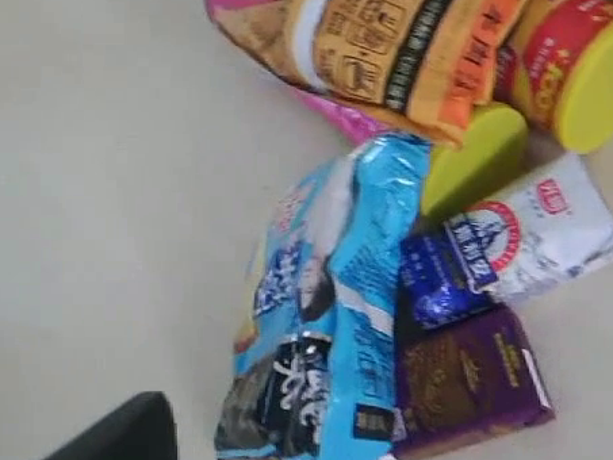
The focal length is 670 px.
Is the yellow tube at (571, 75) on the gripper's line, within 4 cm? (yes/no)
No

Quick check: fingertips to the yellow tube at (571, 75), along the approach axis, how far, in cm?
About 20.6 cm, forward only.

